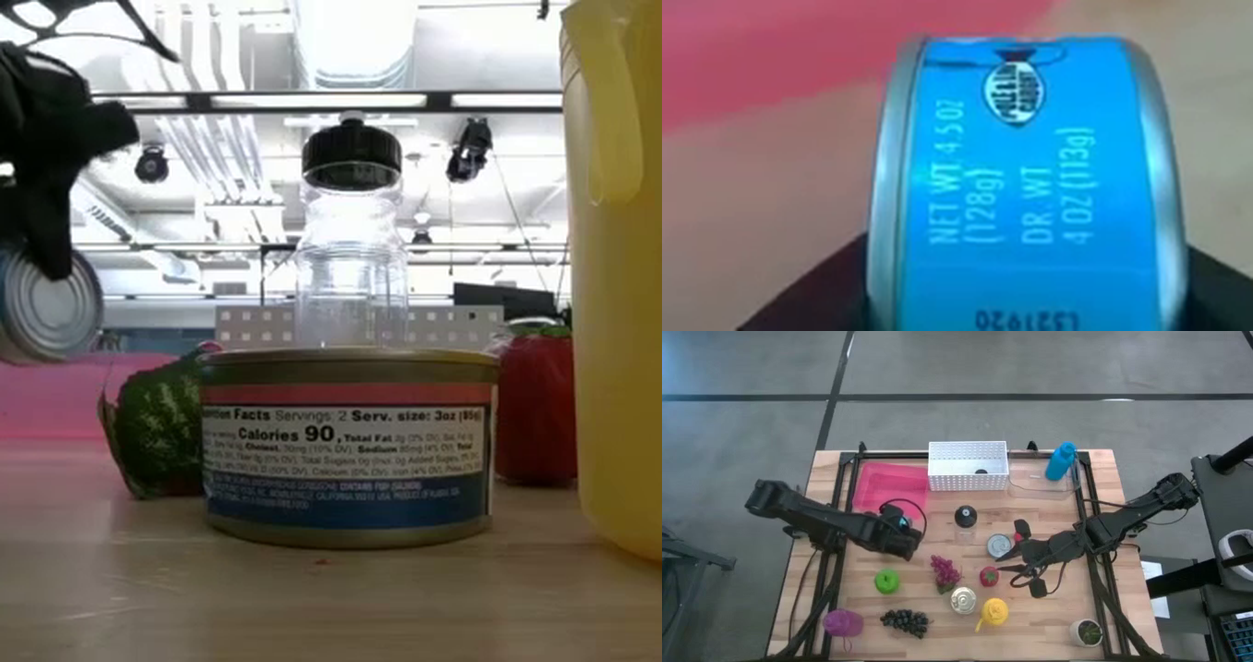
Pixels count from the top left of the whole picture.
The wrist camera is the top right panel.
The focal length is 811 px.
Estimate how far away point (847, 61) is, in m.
0.23
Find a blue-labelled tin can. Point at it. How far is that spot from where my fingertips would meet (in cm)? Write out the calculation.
Where the fingertips would meet: pixel (1017, 260), depth ≈ 11.0 cm
Blue-labelled tin can: pixel (1024, 225), depth ≈ 8.4 cm
Ahead = object depth - fingertip depth = 8.4 - 11.0 = -2.6 cm
Right of the fingertips ≈ -0.2 cm
Down from the fingertips ≈ -0.8 cm
Total distance = √(ahead² + right² + down²) = √((-2.6)² + (-0.2)² + (-0.8)²) = 2.7 cm
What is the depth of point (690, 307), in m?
0.22
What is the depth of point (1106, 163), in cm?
8.7
